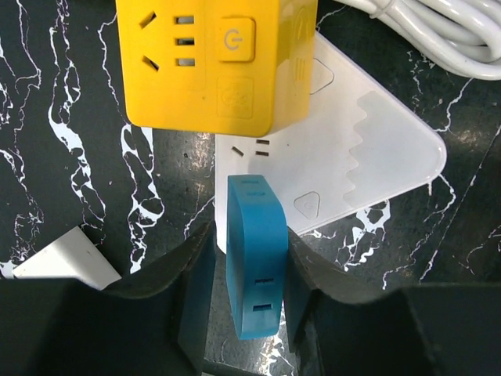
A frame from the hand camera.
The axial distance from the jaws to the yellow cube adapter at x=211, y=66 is 0.01m.
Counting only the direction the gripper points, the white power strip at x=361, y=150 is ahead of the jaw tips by 0.03m.
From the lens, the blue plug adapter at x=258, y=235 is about 0.11m away.
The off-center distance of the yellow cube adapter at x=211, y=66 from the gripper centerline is 0.01m left.
